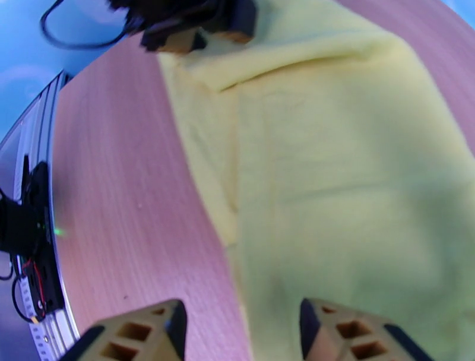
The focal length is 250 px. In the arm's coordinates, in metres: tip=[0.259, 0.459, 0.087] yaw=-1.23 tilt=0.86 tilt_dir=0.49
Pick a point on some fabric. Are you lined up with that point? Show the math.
Fabric: at (330, 160)
Spot straight below the gripper: (266, 297)
Offset right in the picture: about 0.050 m
Offset up in the picture: about 0.094 m
Picture right, in the arm's axes = (cos(yaw), sin(yaw)) = (cos(-1.23), sin(-1.23)) = (0.334, -0.942)
Picture up, in the arm's axes = (-sin(yaw), cos(yaw)) = (0.942, 0.334)
Move = offset right * picture right + offset up * picture up = 0.050 * (0.334, -0.942) + 0.094 * (0.942, 0.334) = (0.105, -0.016) m
Goal = tip + move = (0.259, 0.459) + (0.105, -0.016) = (0.364, 0.443) m
Length of the move = sqrt(0.105^2 + (-0.016)^2) = 0.106 m
Lined up (within 0.02 m)? 0.106 >= 0.02, so no
